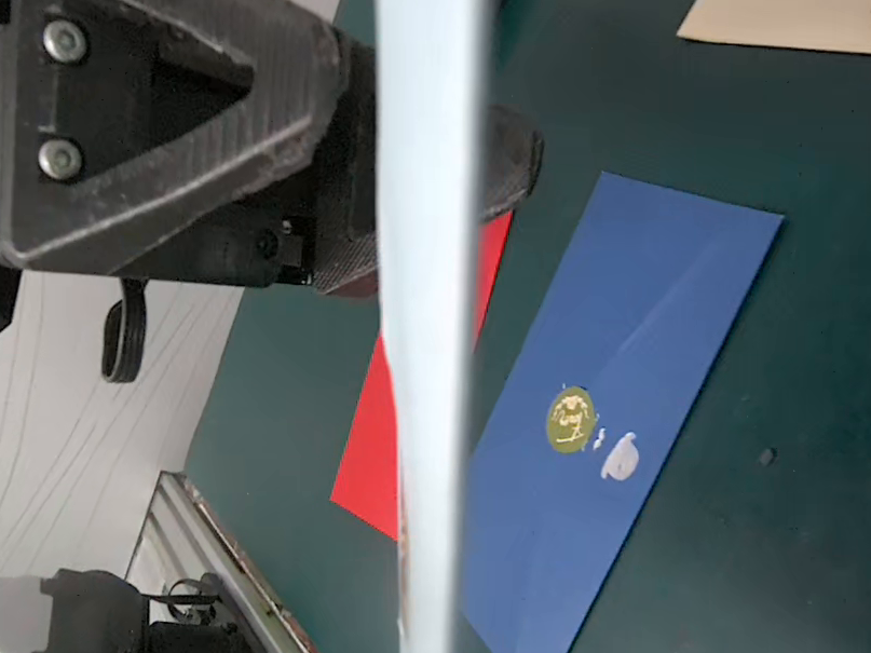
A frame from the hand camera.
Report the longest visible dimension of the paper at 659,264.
21.3cm
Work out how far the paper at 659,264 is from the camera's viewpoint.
32.6cm
